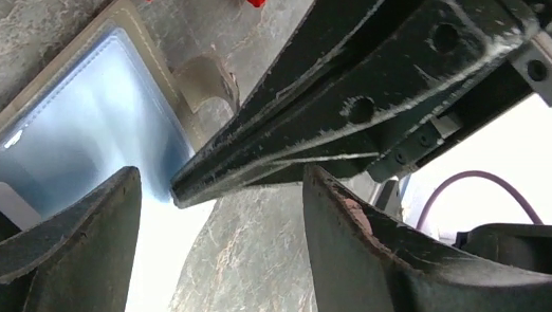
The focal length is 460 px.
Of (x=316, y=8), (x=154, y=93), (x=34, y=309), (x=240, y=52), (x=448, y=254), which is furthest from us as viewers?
(x=240, y=52)

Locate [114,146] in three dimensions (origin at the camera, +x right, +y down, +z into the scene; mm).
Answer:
(-54, -3, 147)

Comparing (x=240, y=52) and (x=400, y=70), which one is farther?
(x=240, y=52)

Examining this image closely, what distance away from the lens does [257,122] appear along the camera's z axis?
0.509ft

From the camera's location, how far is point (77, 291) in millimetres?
83

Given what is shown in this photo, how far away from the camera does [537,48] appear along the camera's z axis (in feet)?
0.397

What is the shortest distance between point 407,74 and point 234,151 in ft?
0.207

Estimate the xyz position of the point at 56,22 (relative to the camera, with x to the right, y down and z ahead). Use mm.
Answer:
(-70, -43, 137)

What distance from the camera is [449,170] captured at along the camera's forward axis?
0.693 m

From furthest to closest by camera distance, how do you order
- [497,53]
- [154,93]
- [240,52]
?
1. [240,52]
2. [154,93]
3. [497,53]

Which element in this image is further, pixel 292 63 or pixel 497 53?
pixel 292 63

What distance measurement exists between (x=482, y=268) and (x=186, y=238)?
0.421 feet

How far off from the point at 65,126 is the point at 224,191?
0.065 metres

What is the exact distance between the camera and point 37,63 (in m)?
0.132

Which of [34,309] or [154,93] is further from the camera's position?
[154,93]

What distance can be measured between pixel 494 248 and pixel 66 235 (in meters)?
0.354

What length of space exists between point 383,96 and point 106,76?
0.085 metres

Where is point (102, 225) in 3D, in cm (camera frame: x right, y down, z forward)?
(-3.8, 1.5, 9.8)

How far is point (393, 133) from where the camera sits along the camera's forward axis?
0.545 ft

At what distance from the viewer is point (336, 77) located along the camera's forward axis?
14.3cm

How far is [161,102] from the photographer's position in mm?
166

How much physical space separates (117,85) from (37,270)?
0.286ft

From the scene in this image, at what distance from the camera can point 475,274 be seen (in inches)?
2.74
